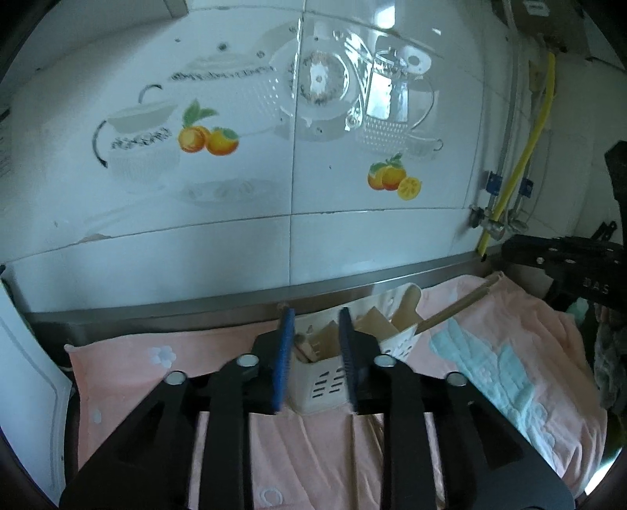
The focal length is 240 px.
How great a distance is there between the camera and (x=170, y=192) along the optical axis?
0.731 ft

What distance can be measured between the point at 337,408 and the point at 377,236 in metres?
0.260

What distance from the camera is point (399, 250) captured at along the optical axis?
1.274 ft

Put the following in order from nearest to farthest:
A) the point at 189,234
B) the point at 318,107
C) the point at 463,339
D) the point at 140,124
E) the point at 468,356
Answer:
the point at 140,124 < the point at 318,107 < the point at 189,234 < the point at 468,356 < the point at 463,339

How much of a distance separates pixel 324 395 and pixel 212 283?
0.205 m

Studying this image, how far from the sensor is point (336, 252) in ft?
1.126

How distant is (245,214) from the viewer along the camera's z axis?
269 millimetres

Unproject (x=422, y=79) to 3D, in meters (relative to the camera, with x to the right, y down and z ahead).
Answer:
(0.145, -0.238, 0.242)

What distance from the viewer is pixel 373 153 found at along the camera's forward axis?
282 millimetres

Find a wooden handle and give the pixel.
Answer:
[301, 340]

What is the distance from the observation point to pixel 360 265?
0.374 m

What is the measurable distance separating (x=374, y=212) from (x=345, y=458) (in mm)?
338

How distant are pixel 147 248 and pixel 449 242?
50.9 centimetres

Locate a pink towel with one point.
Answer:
[157, 377]

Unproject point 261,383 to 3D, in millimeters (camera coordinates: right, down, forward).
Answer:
(-19, 45, 75)

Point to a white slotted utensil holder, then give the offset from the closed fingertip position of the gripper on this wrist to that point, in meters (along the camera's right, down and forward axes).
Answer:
[321,387], offset (0.007, 0.117, 0.117)

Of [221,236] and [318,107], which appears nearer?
[318,107]

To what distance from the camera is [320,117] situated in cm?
23.8

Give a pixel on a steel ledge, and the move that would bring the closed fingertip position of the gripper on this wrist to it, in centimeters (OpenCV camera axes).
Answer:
[196,306], offset (-16.2, 3.6, 16.4)

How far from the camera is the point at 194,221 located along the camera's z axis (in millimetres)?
251

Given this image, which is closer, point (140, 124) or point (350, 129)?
point (140, 124)
